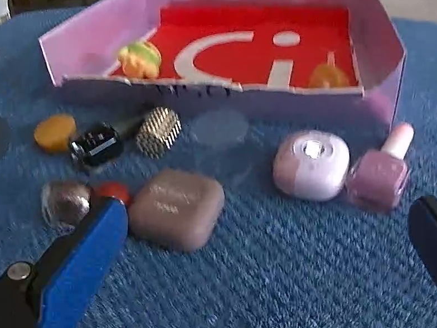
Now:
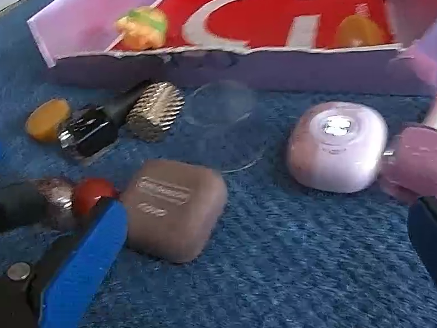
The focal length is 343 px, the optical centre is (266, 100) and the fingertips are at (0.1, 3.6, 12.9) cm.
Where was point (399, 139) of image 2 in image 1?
[361, 161]
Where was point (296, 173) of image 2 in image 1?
[279, 184]
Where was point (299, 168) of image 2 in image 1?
[282, 180]
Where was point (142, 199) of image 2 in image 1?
[157, 200]
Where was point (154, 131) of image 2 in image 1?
[159, 148]
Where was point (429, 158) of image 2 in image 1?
[385, 176]
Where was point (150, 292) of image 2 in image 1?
[162, 275]
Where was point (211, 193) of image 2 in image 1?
[214, 198]
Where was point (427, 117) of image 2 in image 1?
[384, 146]
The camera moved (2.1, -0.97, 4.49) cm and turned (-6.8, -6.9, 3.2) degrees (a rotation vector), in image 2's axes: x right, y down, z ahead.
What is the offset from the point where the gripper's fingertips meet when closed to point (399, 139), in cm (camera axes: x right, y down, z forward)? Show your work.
Match in image 1: (361, 161)
Lens distortion: small
With the camera's turn undone = (361, 161) rotated by (6.8, 6.9, -3.2) degrees = (408, 115)
Shift in y = 115 - 139 = -24 px
Pixels from centre = 115 - 100 = 15 px
Depth = (focal length * move down - pixels from centre * move ahead) / shift = (343 * (-0.97) - 15 * 4.49) / (-24) = (-332.71 - 67.35) / (-24) = -400.06 / (-24) = 16.7 cm
Right of the camera: about 6.9 cm
Down from the camera: about 2.0 cm
Offset = (right, down, depth) - fingertips = (6.9, 2.0, 16.7) - (0.1, 3.6, 12.9) = (6.8, -1.6, 3.8) cm
Between the fingers? no
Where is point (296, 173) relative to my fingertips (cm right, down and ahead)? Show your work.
Match in image 1: (279, 184)
Lens distortion: small
With the camera's turn undone = (279, 184) rotated by (6.8, 6.9, -3.2) degrees = (324, 141)
Shift in y = 141 - 173 = -32 px
Pixels from centre = 141 - 100 = 41 px
Depth = (focal length * move down - pixels from centre * move ahead) / shift = (343 * (-0.97) - 41 * 4.49) / (-32) = (-332.71 - 184.09) / (-32) = -516.8 / (-32) = 16.1 cm
Right of the camera = (x - centre x) * depth / focal length = (296 - 266) * 16.1 / 343 = 1.4 cm
Down from the camera = (y - centre y) * depth / focal length = (173 - 100) * 16.1 / 343 = 3.4 cm
Offset = (right, down, depth) - fingertips = (1.4, 3.4, 16.1) - (0.1, 3.6, 12.9) = (1.3, -0.2, 3.2) cm
Between the fingers? no
